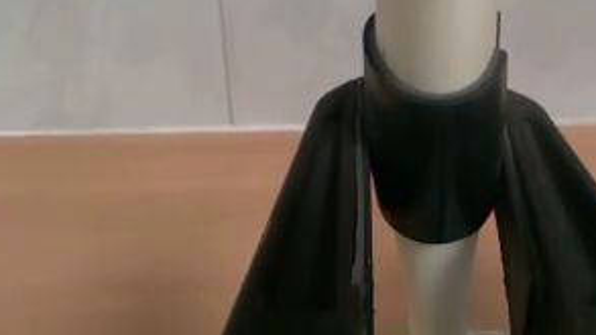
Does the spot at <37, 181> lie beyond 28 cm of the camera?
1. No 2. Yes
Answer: 2.
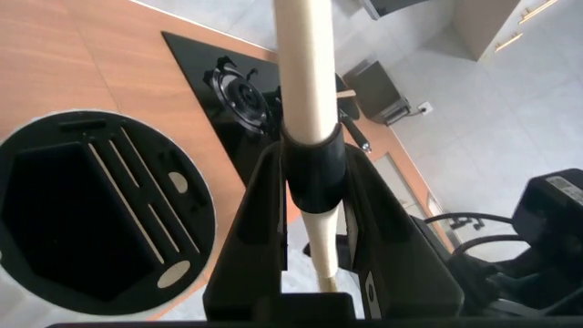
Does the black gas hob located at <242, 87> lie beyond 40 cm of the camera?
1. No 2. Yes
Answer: 2.
